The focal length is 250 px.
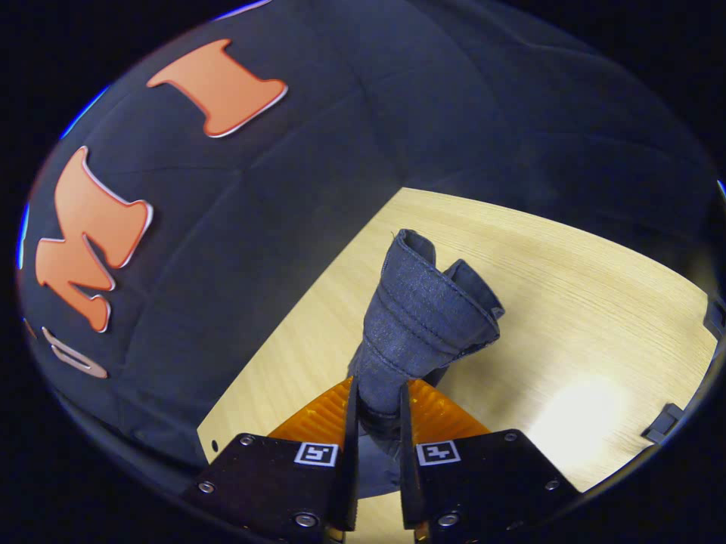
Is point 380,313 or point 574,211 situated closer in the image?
point 380,313

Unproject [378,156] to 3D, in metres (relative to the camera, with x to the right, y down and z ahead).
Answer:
(0.031, -0.282, 0.467)

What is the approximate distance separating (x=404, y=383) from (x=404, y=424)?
3.5 cm

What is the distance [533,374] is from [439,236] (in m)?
0.30

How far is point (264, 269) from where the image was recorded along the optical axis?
455 millimetres

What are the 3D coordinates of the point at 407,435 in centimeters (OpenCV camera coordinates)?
(1.7, 7.4, 7.6)

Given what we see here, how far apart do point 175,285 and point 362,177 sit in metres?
0.45

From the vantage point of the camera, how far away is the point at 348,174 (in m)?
0.45

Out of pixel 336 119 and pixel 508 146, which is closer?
pixel 336 119

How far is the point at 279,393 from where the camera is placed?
419mm

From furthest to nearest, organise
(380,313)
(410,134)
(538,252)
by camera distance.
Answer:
(410,134), (538,252), (380,313)

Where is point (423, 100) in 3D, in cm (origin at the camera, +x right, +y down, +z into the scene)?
(13.1, -44.3, 40.8)

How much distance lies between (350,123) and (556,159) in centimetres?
54.2

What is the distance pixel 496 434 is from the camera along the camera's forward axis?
0.06 metres

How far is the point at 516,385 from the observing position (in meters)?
0.21

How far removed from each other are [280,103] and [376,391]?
18.11 inches

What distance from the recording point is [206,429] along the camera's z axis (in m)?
0.51

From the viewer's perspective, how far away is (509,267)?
0.988ft

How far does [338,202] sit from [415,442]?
1.542 feet

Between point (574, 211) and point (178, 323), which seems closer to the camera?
point (178, 323)

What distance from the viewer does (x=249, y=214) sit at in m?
0.38

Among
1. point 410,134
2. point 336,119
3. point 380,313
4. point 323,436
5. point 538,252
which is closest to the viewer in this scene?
point 323,436

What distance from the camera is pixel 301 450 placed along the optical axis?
60 millimetres
